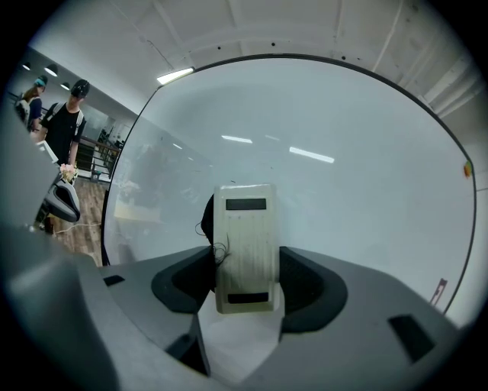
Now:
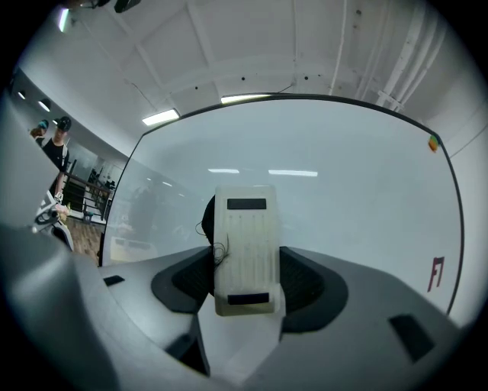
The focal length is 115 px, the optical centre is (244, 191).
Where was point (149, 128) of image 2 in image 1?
[161, 85]
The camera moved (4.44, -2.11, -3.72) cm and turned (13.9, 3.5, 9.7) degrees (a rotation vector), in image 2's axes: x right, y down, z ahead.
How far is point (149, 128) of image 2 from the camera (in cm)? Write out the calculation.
Same point in image 1: (161, 85)
Lens distortion: too large to triangulate
Depth ≈ 294.5 cm
